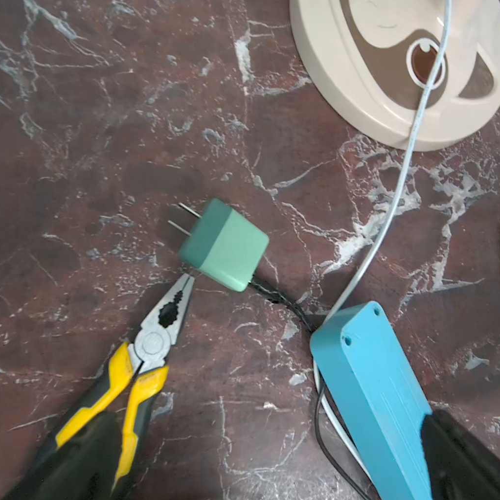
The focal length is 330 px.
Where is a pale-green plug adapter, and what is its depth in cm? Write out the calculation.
Location: (223, 247)
Endpoints: (198, 269), (235, 211)
Apparent span = sqrt((235 - 198)^2 + (269 - 211)^2) = 69 px
True span ≈ 4.2 cm
Distance = focal length * true span / apparent span = 330 * 4.2 / 69 = 20.1 cm
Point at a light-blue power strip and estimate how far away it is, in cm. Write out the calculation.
Location: (360, 357)
Endpoints: (352, 438), (427, 403)
Apparent span = sqrt((427 - 352)^2 + (438 - 403)^2) = 83 px
True span ≈ 5.7 cm
Distance = focal length * true span / apparent span = 330 * 5.7 / 83 = 22.7 cm
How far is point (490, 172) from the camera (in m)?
0.31
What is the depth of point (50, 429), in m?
0.19
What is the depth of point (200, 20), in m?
0.26
